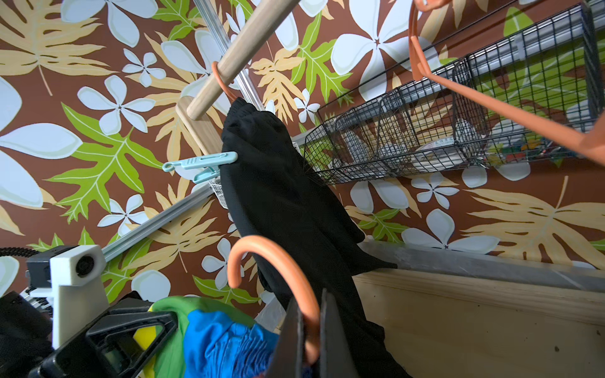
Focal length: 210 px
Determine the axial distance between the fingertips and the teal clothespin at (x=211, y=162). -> 0.15 m
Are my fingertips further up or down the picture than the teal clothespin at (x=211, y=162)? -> down
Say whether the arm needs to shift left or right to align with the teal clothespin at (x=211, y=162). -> left
